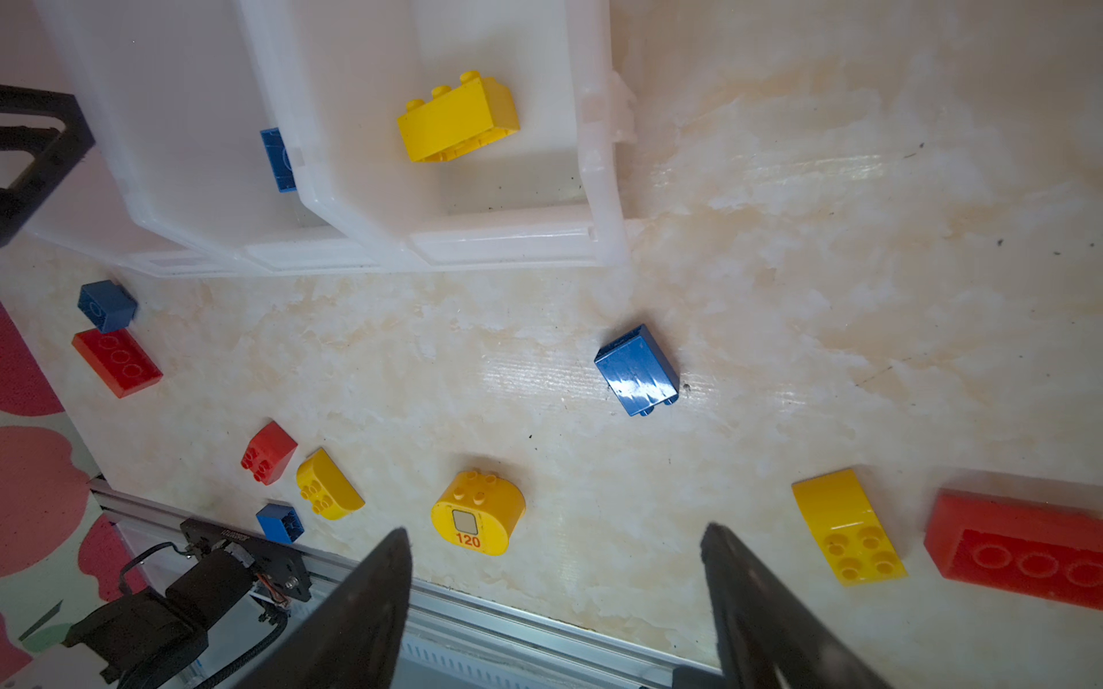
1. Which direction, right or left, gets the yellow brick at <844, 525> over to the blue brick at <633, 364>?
left
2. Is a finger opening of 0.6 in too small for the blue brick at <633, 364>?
yes
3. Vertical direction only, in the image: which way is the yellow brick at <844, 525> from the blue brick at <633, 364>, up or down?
down
